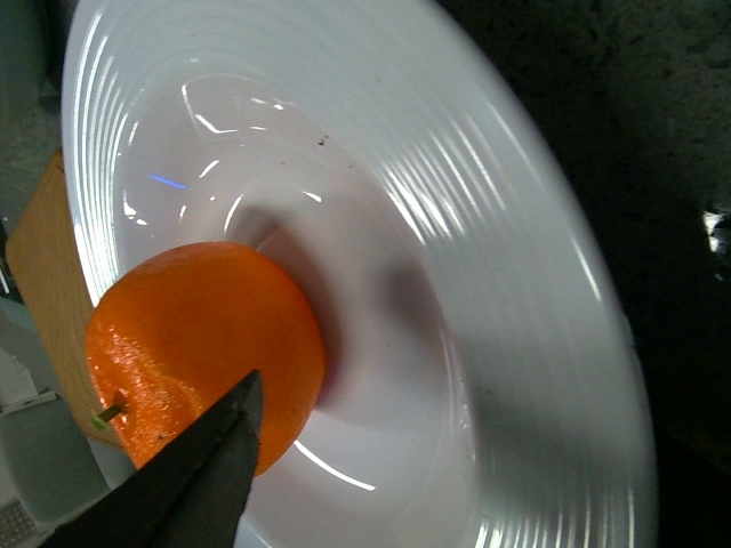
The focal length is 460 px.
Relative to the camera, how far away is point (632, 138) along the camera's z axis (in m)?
0.077

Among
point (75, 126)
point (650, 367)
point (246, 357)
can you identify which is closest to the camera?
point (650, 367)

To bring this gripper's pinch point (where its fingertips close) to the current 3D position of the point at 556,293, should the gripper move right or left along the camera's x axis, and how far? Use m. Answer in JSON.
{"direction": "right", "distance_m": 0.018}

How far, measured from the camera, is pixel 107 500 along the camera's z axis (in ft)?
0.200

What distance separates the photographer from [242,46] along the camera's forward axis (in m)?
0.093

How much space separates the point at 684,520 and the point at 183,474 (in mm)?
76

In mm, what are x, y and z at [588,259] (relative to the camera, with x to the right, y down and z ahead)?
(28, -2, 56)

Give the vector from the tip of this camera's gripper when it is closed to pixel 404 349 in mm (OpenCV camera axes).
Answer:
(3, -3, 24)

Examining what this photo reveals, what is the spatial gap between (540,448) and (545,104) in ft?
0.202

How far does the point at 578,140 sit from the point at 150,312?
105 mm

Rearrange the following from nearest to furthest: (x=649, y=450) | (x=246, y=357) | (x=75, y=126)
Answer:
(x=649, y=450), (x=246, y=357), (x=75, y=126)

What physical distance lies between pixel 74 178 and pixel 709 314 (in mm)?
200

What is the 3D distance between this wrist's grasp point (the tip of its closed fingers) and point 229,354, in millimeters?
45

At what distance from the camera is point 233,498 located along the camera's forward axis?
0.081 meters

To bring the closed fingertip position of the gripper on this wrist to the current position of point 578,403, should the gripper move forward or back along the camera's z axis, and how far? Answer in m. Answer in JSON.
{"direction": "back", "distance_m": 0.037}

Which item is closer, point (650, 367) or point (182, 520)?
point (182, 520)

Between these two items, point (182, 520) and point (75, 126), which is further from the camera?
point (75, 126)

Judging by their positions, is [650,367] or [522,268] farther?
[650,367]

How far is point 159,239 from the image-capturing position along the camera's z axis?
17.0 centimetres

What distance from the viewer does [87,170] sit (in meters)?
0.167

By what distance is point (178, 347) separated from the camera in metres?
0.112

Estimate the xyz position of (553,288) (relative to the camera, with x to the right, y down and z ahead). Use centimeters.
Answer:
(2.5, 0.1, 6.1)

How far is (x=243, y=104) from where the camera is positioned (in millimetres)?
116

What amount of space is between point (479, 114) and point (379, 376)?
0.296 ft

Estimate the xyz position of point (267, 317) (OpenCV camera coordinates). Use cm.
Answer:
(-2.7, 1.0, 12.5)

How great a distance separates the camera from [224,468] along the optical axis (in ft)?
0.248

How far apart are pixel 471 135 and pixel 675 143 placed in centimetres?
3.8
